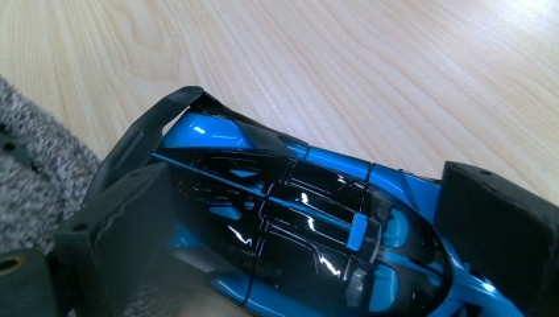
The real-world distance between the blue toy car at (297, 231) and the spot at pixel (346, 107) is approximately 87 millimetres.
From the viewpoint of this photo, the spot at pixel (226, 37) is 183 millimetres away.
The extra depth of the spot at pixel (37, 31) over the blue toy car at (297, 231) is 109 millimetres.
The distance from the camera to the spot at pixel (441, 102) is 150 millimetres.
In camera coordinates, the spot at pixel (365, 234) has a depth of 85 millimetres.
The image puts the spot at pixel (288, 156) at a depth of 104 millimetres.
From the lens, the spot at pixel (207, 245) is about 92 millimetres away.
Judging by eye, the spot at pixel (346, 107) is 151 millimetres from the camera.
